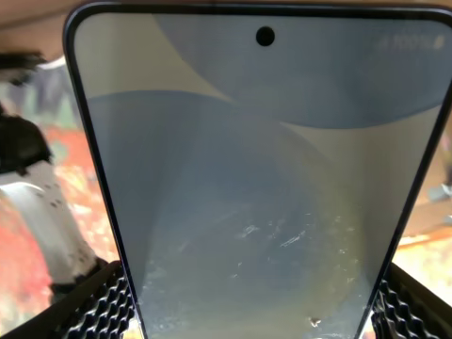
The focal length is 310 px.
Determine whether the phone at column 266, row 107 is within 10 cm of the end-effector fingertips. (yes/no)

Yes

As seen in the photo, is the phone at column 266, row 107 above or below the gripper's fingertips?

Above

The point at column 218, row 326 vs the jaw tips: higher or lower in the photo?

Lower

